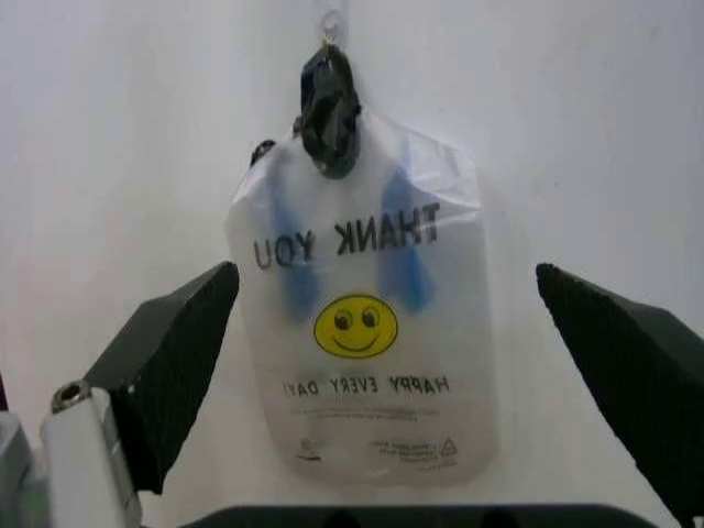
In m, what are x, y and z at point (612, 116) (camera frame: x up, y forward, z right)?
(0.114, 0.360, 0.268)

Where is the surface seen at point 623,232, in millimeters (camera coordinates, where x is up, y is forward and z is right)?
(26, 371, 289)

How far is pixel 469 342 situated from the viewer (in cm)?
42.7

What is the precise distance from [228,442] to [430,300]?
0.38m

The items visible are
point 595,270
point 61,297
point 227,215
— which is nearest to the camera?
point 595,270

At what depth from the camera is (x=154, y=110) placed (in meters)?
0.53

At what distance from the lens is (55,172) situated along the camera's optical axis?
60.7cm

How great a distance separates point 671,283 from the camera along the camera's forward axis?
14.37 inches

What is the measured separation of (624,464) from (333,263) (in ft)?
1.25

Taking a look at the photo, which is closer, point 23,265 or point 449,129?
point 449,129

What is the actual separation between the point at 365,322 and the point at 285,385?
144 millimetres

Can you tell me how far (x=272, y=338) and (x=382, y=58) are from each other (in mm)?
312

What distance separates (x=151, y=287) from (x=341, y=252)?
338mm

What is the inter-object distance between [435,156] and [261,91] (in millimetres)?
235

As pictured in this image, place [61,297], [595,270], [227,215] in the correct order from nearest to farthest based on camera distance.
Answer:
[595,270] < [227,215] < [61,297]

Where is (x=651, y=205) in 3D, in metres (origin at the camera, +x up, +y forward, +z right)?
(0.046, 0.360, 0.309)

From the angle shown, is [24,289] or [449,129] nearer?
[449,129]

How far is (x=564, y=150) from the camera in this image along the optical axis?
377mm

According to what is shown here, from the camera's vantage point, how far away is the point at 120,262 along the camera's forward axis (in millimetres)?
592

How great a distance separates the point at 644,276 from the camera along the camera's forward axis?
37.2 centimetres

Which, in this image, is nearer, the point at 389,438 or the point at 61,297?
the point at 389,438

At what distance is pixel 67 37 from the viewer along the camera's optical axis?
555 mm

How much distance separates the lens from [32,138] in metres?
0.61
